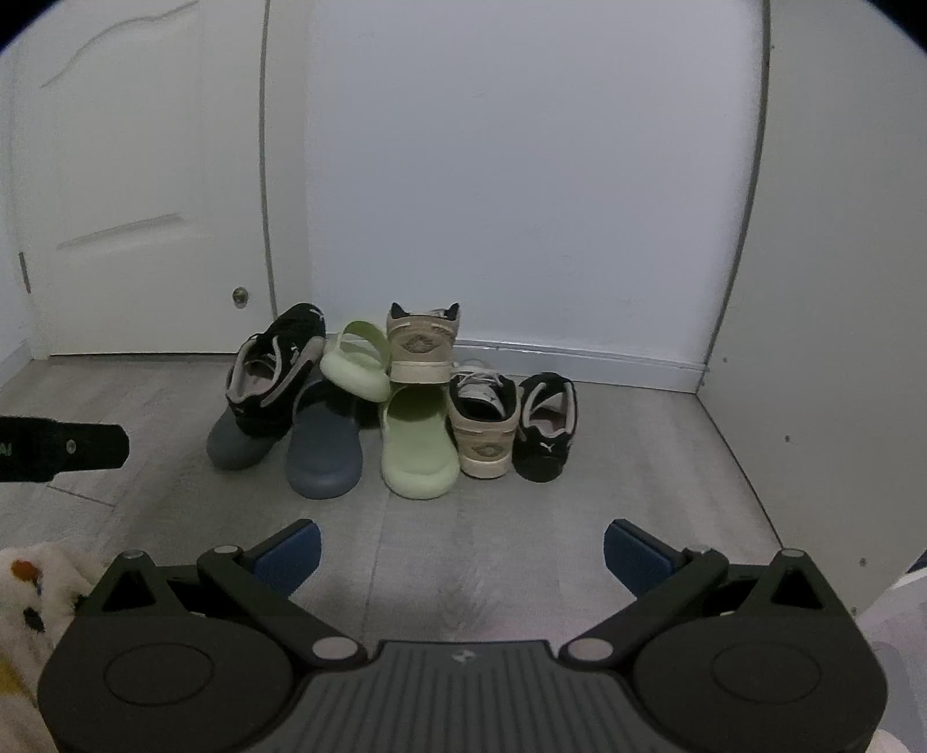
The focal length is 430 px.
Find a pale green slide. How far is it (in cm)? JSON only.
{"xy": [420, 453], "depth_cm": 54.6}
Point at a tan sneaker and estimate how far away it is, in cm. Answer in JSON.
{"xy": [484, 401], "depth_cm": 56.0}
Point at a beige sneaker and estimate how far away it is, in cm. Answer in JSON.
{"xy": [420, 338], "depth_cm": 49.4}
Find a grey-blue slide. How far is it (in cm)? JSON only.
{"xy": [323, 456], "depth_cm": 53.0}
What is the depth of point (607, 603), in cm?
41.5
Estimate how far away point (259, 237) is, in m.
0.626
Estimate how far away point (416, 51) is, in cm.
46.3
